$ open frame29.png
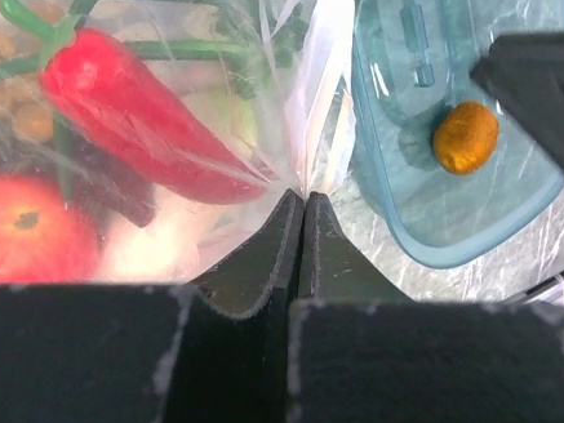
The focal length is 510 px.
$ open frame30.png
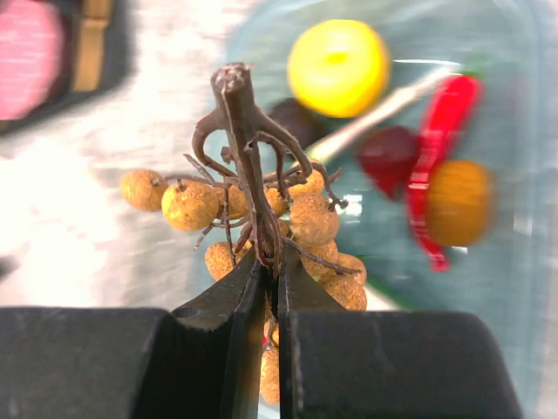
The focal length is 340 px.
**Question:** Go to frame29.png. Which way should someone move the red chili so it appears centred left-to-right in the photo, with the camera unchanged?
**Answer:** Right

